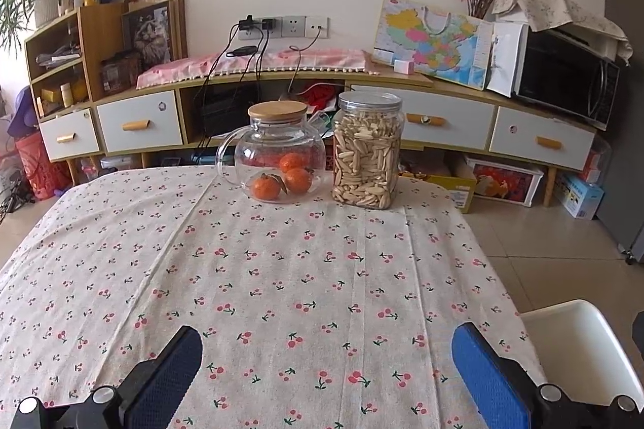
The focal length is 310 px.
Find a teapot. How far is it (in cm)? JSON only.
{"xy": [278, 156], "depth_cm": 40.4}
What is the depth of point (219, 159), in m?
0.37
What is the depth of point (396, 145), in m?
0.39
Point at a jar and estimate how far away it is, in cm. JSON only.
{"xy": [367, 151], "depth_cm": 38.6}
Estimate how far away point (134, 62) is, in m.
0.91
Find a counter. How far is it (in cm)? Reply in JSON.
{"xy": [283, 313], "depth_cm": 28.8}
